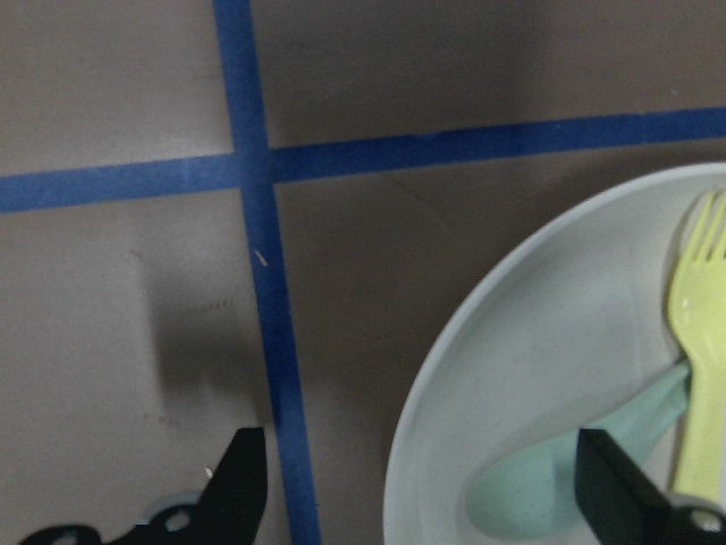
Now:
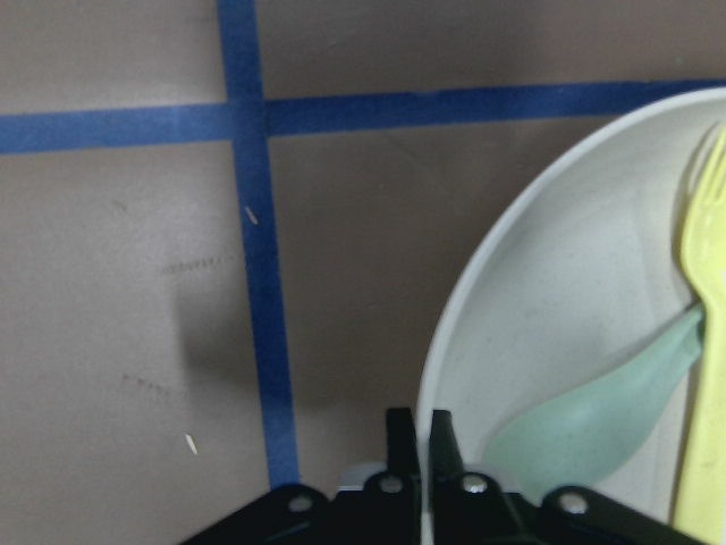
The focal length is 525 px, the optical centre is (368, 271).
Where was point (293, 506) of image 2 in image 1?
on the gripper
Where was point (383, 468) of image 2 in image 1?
on the gripper
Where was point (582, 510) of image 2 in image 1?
on the gripper
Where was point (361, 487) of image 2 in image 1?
on the gripper
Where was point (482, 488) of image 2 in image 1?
on the gripper
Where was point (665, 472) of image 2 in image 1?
out of view
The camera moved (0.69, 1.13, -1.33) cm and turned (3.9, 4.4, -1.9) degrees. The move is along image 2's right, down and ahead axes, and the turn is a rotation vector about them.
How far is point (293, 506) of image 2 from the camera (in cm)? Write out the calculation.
Match in image 1: it moves with the camera, so can't triangulate
Depth ≈ 10.5 cm
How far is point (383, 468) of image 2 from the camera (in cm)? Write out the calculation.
Match in image 1: it moves with the camera, so can't triangulate
Depth ≈ 12.2 cm
